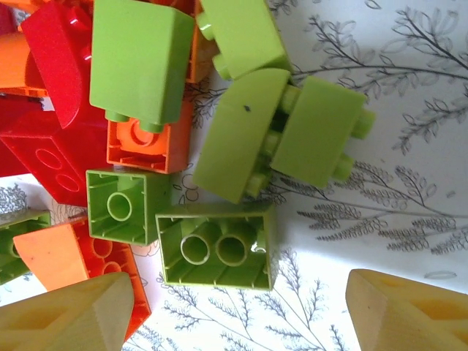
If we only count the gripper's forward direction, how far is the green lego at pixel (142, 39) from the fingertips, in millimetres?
35mm.

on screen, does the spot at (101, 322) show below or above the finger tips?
Below.

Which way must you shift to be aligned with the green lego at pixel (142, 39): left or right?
Left.

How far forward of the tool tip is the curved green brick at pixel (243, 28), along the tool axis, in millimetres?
33mm.

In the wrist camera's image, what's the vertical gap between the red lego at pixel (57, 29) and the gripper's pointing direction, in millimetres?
Up 77mm.

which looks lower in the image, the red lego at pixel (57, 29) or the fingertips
The fingertips.

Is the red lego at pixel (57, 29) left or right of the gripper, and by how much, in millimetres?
Left 72mm.

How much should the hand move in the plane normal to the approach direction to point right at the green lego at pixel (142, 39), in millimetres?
Left 32mm / up 73mm.

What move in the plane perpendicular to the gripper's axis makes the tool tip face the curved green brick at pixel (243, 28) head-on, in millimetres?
Right 1mm / up 76mm.

